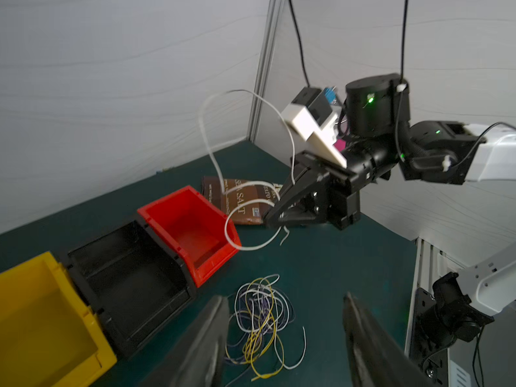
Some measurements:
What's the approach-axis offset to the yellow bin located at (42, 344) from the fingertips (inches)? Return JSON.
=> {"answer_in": 4.6}
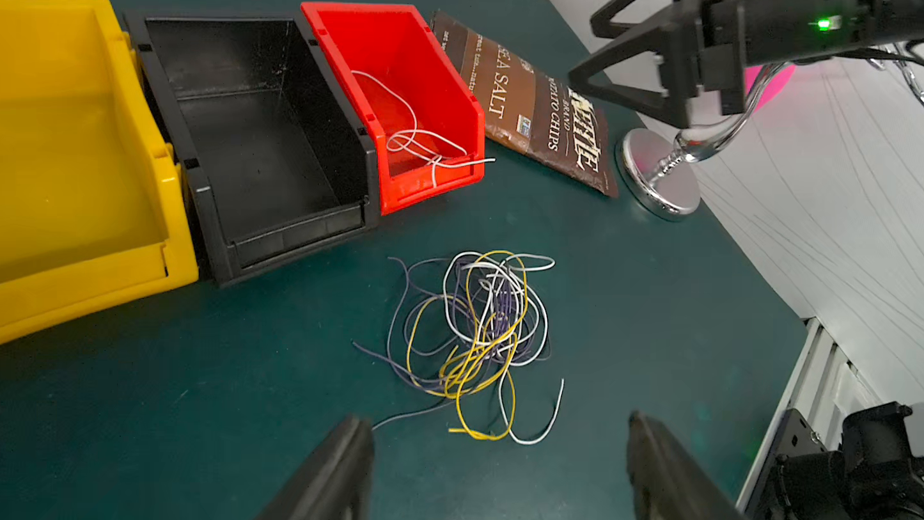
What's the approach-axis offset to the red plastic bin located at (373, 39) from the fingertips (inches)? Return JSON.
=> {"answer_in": 15.4}
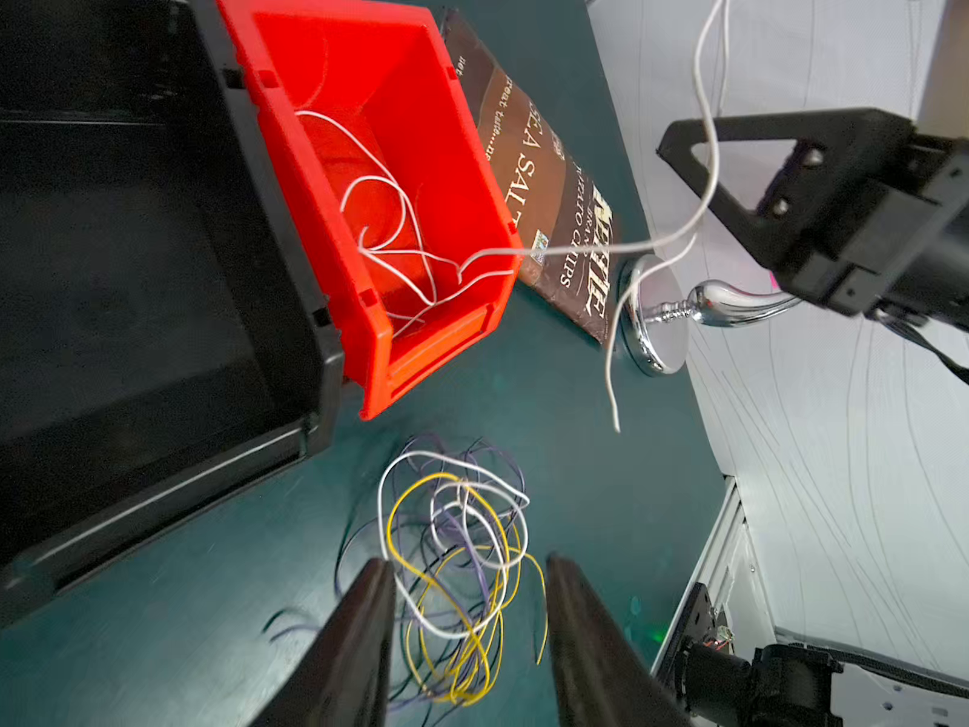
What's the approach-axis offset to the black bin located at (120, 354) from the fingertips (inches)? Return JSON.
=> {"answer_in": 3.8}
